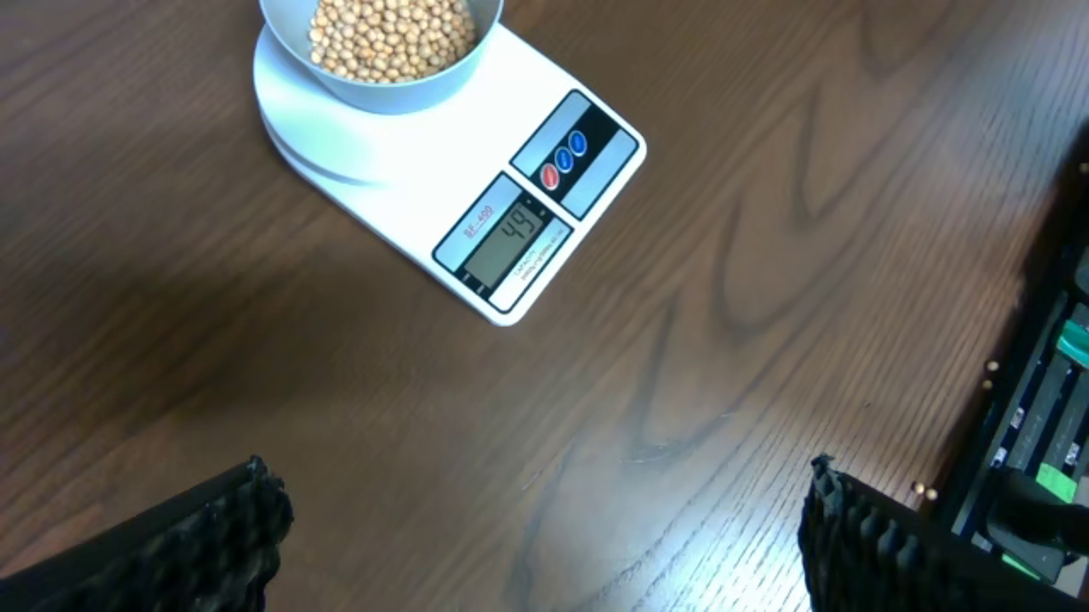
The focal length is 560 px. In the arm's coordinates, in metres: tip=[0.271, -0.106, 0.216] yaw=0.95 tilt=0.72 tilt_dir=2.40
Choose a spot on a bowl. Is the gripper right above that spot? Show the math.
Bowl: pixel (387, 99)
Going straight down, the gripper lands at: (502, 465)
Offset right in the picture ~ -0.066 m
Offset up in the picture ~ 0.182 m
Picture right, in the arm's axes = (cos(yaw), sin(yaw)) = (cos(0.95), sin(0.95)) = (0.582, 0.813)
Picture up, in the arm's axes = (-sin(yaw), cos(yaw)) = (-0.813, 0.582)
Move = offset right * picture right + offset up * picture up = -0.066 * (0.582, 0.813) + 0.182 * (-0.813, 0.582) = (-0.186, 0.052) m
Target = tip + move = (0.271, -0.106) + (-0.186, 0.052) = (0.085, -0.054) m
Distance to move = sqrt((-0.186)**2 + 0.052**2) = 0.193 m
Lined up (within 0.02 m)? 0.193 >= 0.02, so no
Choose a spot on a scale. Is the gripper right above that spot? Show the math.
Scale: pixel (482, 179)
Going straight down, the gripper lands at: (502, 465)
Offset right in the picture ~ -0.017 m
Offset up in the picture ~ 0.163 m
Picture right, in the arm's axes = (cos(yaw), sin(yaw)) = (cos(0.95), sin(0.95)) = (0.582, 0.813)
Picture up, in the arm's axes = (-sin(yaw), cos(yaw)) = (-0.813, 0.582)
Move = offset right * picture right + offset up * picture up = -0.017 * (0.582, 0.813) + 0.163 * (-0.813, 0.582) = (-0.142, 0.081) m
Target = tip + move = (0.271, -0.106) + (-0.142, 0.081) = (0.129, -0.025) m
Distance to move = sqrt((-0.142)**2 + 0.081**2) = 0.163 m
Lined up (within 0.02 m)? 0.163 >= 0.02, so no
